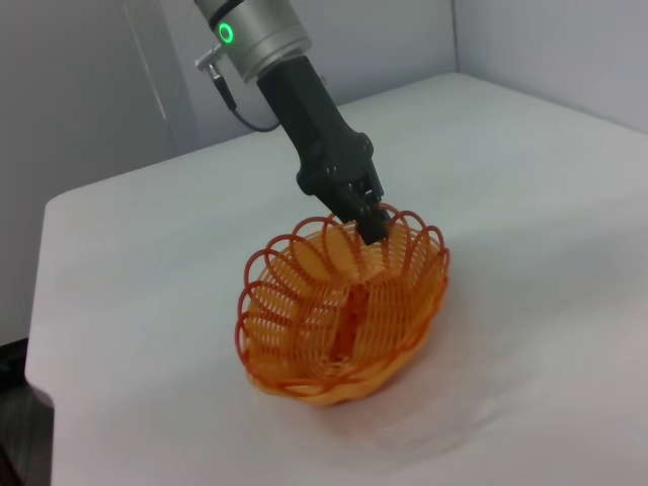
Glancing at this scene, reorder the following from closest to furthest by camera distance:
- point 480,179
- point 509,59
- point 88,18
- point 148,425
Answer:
point 148,425, point 480,179, point 509,59, point 88,18

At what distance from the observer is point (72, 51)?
42.47 inches

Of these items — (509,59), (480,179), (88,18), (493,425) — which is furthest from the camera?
(88,18)

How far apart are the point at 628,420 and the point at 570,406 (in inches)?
1.09

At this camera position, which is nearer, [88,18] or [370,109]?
[370,109]

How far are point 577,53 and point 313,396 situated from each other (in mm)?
496

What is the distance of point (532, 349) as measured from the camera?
366mm

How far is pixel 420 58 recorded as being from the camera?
88.1 centimetres

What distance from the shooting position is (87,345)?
1.541 ft

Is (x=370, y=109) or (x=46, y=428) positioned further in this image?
(x=46, y=428)

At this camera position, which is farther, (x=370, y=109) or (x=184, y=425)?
(x=370, y=109)

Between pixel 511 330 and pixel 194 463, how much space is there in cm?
20.4

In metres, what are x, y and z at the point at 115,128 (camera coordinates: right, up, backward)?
(-0.405, 0.220, -1.163)

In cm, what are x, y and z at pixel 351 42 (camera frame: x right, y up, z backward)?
(2.9, 27.8, -84.5)

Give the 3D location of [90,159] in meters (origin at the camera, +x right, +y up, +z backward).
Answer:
(-0.462, 0.164, -1.188)

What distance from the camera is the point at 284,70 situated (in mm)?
382

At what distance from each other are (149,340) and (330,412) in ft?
0.560

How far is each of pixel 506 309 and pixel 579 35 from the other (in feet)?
1.222

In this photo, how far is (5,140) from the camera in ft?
3.746

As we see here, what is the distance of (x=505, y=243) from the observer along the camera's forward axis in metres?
0.470

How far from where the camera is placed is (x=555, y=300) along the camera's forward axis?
1.315 feet

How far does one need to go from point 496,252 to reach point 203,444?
25.1 cm

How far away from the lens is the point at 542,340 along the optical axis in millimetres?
371
